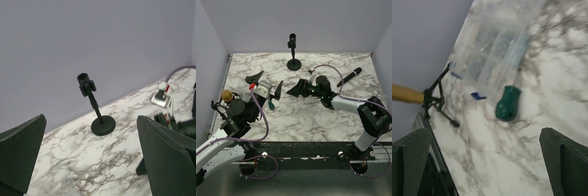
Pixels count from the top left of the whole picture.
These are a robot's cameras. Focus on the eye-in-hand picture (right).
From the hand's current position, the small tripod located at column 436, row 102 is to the left.
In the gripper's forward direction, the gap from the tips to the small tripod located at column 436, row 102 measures 28 cm.
